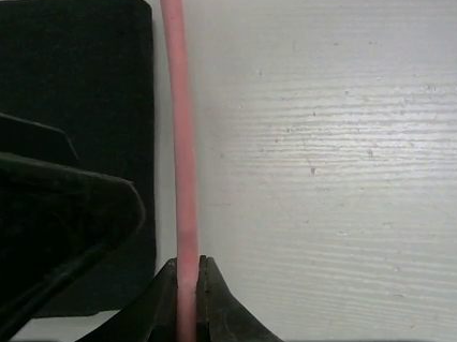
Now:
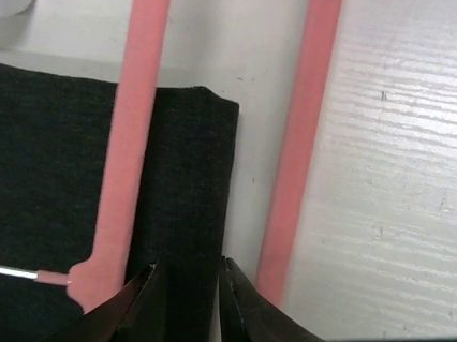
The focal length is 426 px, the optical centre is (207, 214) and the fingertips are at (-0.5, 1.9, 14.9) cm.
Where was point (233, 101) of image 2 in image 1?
[145, 4]
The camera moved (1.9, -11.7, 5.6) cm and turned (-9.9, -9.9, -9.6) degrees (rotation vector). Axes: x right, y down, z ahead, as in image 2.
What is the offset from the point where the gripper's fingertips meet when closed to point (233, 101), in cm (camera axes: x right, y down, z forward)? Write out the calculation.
Same point in image 1: (145, 4)
Lens distortion: small
Without the rotation = (145, 4) rotated by (9.9, 9.9, 9.6) degrees = (262, -98)
Shift in y = -98 − 101 = -199 px
Pixels from centre = -98 − 214 = -312 px
Depth = (focal length × move down − pixels from centre × move ahead) ÷ shift = (426 × (-11.7) − (-312) × 5.6) ÷ (-199) = (-4984.2 − (-1747.2)) ÷ (-199) = -3237 ÷ (-199) = 16.3 cm
Right of the camera = (x − centre x) × depth ÷ focal length = (233 − 207) × 16.3 ÷ 426 = 1.0 cm
Down from the camera = (y − centre y) × depth ÷ focal length = (101 − 214) × 16.3 ÷ 426 = -4.3 cm
Offset = (right, down, depth) − fingertips = (1.0, -4.3, 16.3) − (-0.5, 1.9, 14.9) = (1.5, -6.2, 1.4) cm
Between the fingers? no
